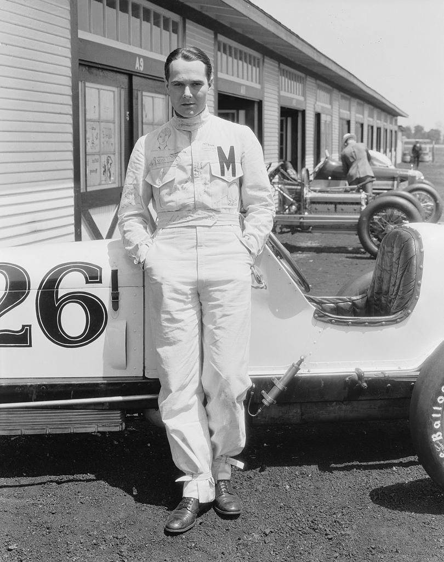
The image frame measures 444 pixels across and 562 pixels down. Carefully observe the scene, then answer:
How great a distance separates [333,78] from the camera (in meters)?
24.2

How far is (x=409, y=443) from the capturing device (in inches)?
156

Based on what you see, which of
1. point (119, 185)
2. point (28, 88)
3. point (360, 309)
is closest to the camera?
point (360, 309)

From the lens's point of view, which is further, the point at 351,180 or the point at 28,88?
the point at 351,180

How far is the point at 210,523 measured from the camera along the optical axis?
3.08 m

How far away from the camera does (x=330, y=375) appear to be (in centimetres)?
343

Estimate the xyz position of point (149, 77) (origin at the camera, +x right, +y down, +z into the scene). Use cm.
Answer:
(-104, -291, 1053)

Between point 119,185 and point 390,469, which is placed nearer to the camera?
point 390,469

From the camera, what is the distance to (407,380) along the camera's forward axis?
342cm

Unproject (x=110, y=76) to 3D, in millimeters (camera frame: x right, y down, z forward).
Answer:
(-1424, -2614, 9375)

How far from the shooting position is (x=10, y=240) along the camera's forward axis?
724cm

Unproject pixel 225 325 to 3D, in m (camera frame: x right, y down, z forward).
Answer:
(0.01, 0.19, 3.13)

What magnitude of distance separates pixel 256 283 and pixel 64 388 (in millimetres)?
988

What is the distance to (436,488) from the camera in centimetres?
342

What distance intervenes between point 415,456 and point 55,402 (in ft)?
6.09

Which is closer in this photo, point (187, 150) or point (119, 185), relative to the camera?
point (187, 150)

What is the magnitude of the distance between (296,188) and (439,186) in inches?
670

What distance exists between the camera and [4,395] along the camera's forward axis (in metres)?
3.28

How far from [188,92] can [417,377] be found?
1.64 metres

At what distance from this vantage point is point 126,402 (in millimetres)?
3320

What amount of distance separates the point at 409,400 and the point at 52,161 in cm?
545

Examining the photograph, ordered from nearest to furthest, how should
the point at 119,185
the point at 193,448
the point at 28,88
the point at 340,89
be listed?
the point at 193,448, the point at 28,88, the point at 119,185, the point at 340,89

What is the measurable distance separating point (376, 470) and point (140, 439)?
49.7 inches
